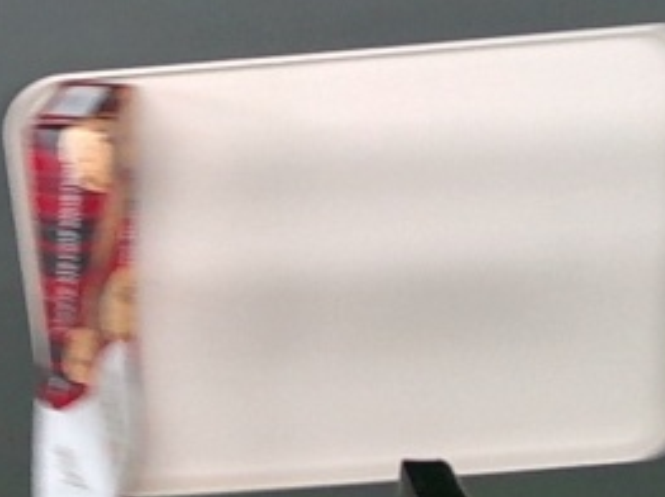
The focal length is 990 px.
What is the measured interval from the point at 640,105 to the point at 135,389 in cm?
30.3

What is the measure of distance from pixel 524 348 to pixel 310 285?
0.124 meters

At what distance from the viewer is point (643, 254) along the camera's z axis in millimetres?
556

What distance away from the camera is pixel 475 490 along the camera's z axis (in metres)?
0.609

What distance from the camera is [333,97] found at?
499 mm

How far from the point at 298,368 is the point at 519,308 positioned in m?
0.124

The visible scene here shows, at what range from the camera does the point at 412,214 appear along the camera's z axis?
0.532 metres

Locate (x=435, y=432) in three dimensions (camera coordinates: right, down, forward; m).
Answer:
(0.055, 0.103, 0.585)

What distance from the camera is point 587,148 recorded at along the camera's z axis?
1.730 ft

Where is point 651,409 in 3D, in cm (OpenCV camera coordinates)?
(17.4, 8.8, 59.4)

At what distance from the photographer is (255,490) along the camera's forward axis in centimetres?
59.0

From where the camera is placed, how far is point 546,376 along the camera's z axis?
57.8cm

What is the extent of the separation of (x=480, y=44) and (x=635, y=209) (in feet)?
0.405

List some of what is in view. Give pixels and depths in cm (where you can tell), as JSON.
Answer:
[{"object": "box", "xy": [79, 305]}, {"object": "tray", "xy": [425, 267], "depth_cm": 54.6}]

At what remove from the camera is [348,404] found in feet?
1.877
